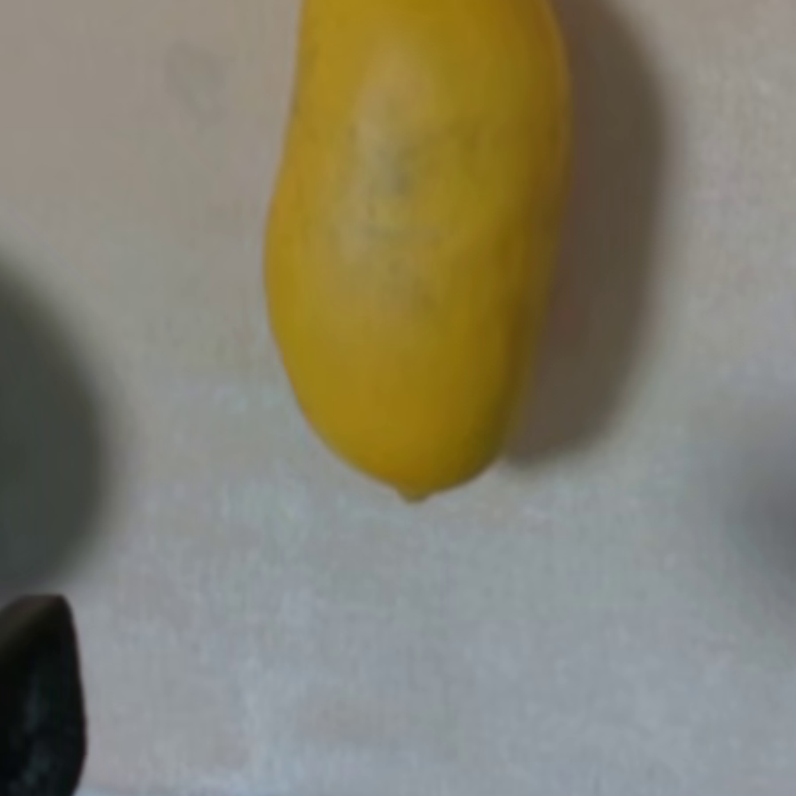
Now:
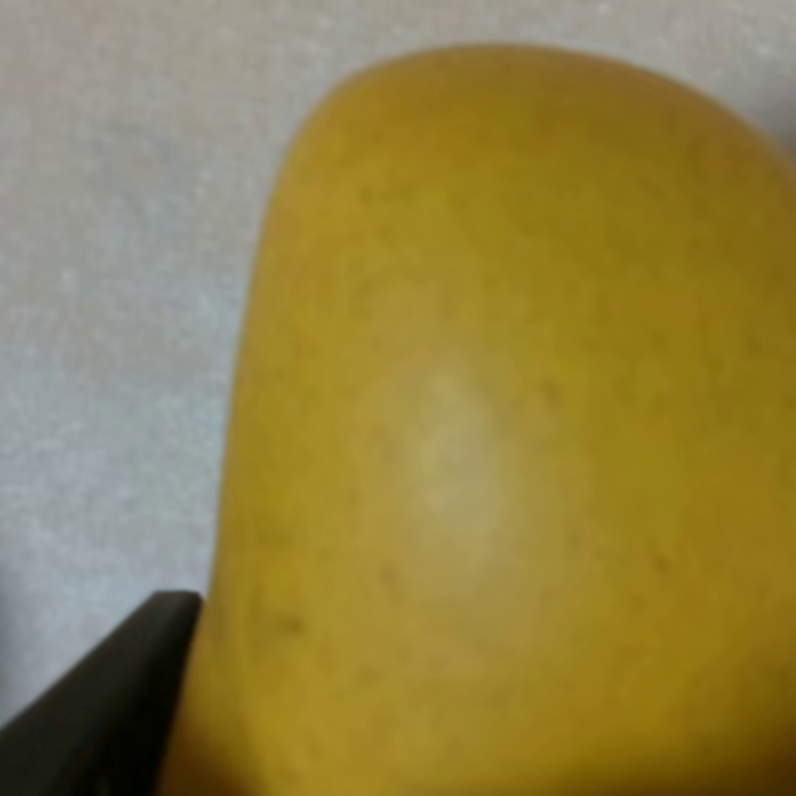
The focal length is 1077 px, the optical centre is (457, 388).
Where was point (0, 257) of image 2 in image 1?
[120, 159]
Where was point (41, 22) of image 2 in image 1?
[141, 8]
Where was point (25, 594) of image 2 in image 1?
[138, 404]
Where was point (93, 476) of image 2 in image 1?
[179, 308]
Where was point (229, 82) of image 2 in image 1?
[248, 31]
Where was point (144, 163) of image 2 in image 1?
[202, 88]
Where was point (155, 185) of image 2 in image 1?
[209, 100]
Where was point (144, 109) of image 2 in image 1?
[201, 53]
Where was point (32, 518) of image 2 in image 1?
[142, 344]
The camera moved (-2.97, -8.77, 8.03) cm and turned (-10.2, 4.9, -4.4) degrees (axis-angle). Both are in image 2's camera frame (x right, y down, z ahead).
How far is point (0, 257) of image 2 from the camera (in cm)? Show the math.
Match in image 1: (120, 159)
Lens distortion: small
Without the rotation = (120, 159) rotated by (10.2, -4.9, 4.4) degrees = (20, -95)
Disparity in y = -95 - 257 = -352 px
Pixels from centre = -95 - 388 = -483 px
Depth = (focal length · move down - pixels from centre · move ahead) / disparity = (1077 · (-8.77) - (-483) · 8.03) / (-352) = (-9445.29 - (-3878.49)) / (-352) = -5566.8 / (-352) = 15.8 cm
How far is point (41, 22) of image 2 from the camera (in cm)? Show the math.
Match in image 1: (141, 8)
Lens distortion: small
Without the rotation = (141, 8) rotated by (10.2, -4.9, 4.4) degrees = (47, -271)
Disparity in y = -271 - 22 = -293 px
Pixels from centre = -271 - 388 = -659 px
Depth = (focal length · move down - pixels from centre · move ahead) / disparity = (1077 · (-8.77) - (-659) · 8.03) / (-293) = (-9445.29 - (-5291.77)) / (-293) = -4153.52 / (-293) = 14.2 cm
